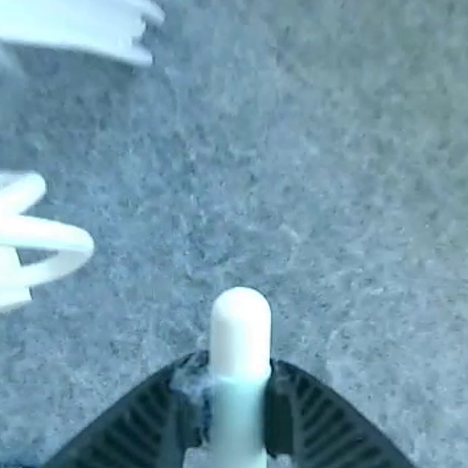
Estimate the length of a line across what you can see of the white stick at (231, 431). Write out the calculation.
Actual size ≈ 1.1 cm
Opposite edges: (210, 431), (262, 431)
Size in pixels = 262 − 210 = 52 px
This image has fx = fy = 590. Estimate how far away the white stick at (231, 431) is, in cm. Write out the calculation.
Depth = focal length × actual size / size in pixels = 590 × 1.1 / 52 = 12.5 cm
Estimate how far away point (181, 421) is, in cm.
11.4
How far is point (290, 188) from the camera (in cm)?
24.9
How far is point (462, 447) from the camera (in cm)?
24.7
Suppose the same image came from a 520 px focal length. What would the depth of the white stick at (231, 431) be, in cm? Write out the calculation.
Depth = focal length × actual size / size in pixels = 520 × 1.1 / 52 = 11.0 cm
